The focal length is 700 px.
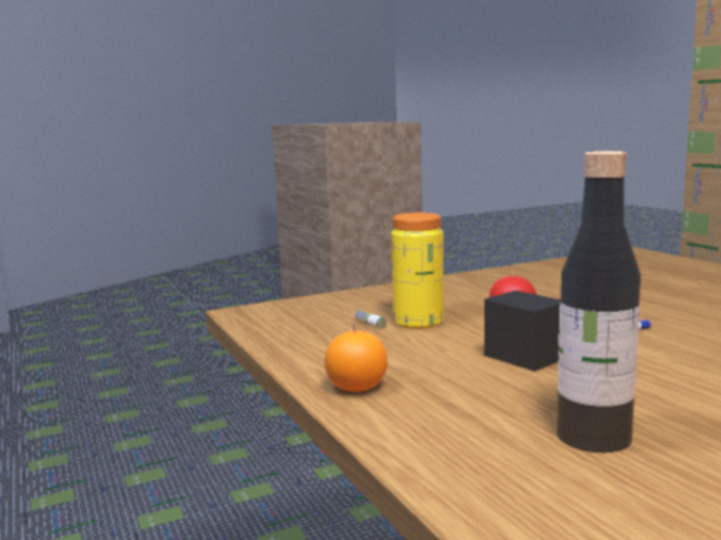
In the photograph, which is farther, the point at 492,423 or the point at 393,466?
the point at 492,423

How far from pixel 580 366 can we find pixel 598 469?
0.254ft

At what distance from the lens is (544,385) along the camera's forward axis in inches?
26.91

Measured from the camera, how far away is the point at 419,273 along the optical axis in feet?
2.813

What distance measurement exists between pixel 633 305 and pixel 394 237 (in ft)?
1.264

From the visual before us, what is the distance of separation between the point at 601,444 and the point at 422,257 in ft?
1.194

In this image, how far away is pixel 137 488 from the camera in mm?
1723

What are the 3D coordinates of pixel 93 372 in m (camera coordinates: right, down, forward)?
(-0.949, 0.365, 2.542)

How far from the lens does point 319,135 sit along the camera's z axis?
2600 mm

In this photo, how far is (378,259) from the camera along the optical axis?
273.3 centimetres

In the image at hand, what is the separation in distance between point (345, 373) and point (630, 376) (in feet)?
0.841

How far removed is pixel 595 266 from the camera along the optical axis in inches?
20.41

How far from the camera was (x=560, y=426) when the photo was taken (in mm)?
566

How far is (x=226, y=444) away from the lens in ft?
6.337

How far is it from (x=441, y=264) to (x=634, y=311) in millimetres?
364

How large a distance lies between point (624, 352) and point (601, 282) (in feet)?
0.194

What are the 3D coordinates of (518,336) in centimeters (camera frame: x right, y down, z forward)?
(16.5, 6.9, 72.8)

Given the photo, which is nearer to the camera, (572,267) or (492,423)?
(572,267)

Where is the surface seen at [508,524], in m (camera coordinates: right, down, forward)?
(0.097, 0.167, 0.456)

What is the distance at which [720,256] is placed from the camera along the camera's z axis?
69.08 inches
